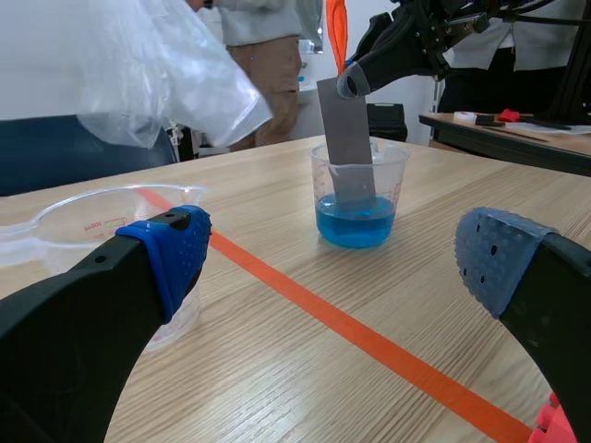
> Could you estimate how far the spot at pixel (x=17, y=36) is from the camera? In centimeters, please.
149.2 centimeters.
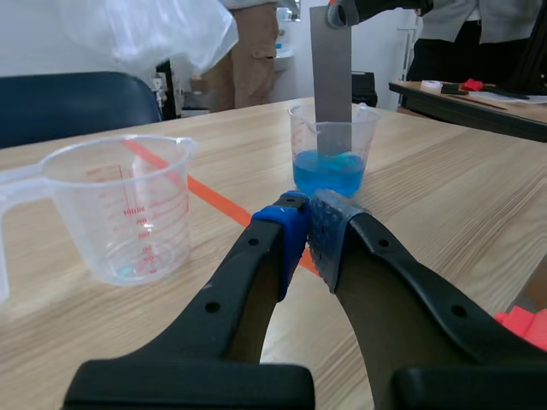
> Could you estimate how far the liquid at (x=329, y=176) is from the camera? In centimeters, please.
34.3 centimeters.
